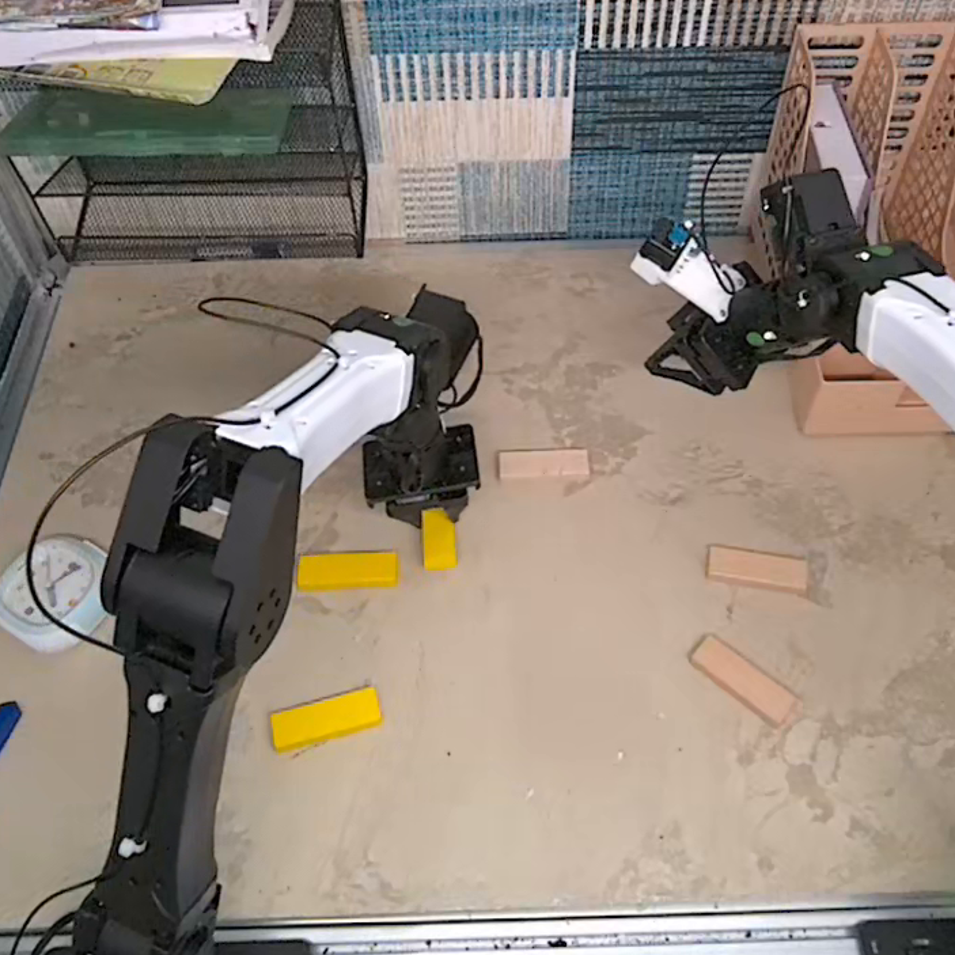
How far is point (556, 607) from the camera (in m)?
0.951
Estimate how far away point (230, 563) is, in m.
0.571
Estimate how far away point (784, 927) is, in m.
0.793
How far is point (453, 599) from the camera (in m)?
0.953
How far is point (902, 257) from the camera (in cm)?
71.7
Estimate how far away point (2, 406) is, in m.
1.159
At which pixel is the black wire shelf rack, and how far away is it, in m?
(114, 160), 1.162 m
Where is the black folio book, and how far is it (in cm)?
(220, 6), 82.0 cm
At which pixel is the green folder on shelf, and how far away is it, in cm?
(37, 121), 101.4 cm
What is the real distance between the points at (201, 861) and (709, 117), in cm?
86.6
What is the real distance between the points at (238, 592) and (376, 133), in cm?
68.3
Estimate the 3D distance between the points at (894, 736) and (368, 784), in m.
0.442
